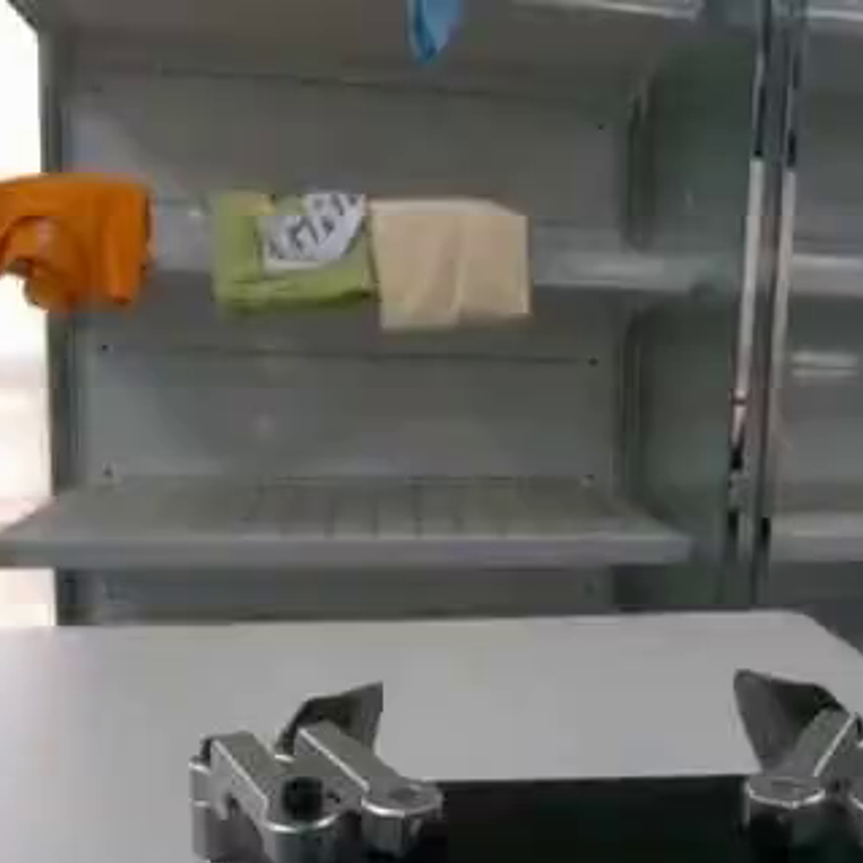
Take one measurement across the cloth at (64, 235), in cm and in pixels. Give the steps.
True span ≈ 15.6 cm
Edges: (64, 173), (64, 311)
Apparent span = 311 - 173 = 138 px
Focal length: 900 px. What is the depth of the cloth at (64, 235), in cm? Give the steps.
Distance from the camera = focal length × true span / apparent span = 900 × 15.6 / 138 = 101.7 cm
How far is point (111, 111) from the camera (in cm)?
137.5
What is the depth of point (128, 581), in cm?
144.9
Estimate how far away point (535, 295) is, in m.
1.164
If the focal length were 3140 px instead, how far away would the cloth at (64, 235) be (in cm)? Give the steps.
Distance from the camera = focal length × true span / apparent span = 3140 × 15.6 / 138 = 355.0 cm
